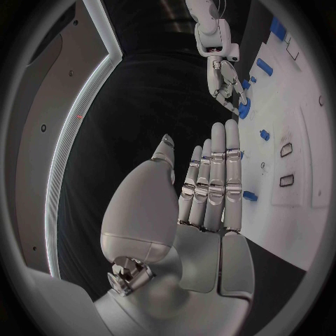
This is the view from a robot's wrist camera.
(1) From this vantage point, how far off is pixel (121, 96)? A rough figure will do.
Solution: 85 cm
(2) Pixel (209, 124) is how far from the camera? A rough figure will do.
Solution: 64 cm
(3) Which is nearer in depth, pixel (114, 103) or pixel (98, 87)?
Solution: Pixel (114, 103)
